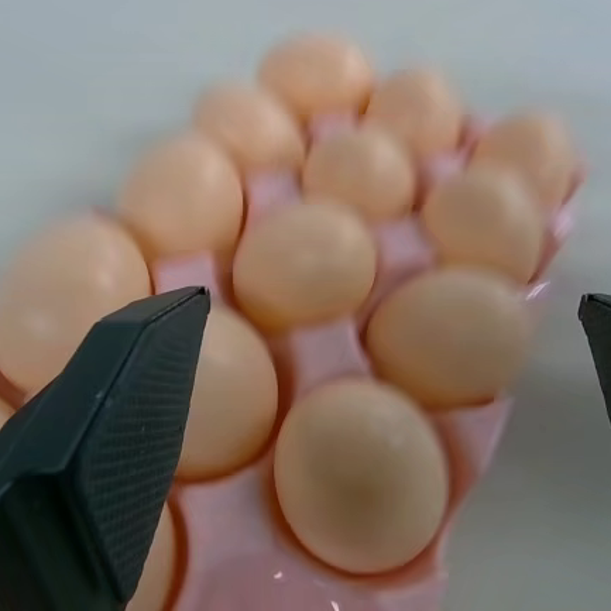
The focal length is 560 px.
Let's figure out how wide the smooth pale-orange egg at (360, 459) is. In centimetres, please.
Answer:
4
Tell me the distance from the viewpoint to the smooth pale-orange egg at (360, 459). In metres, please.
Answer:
0.11
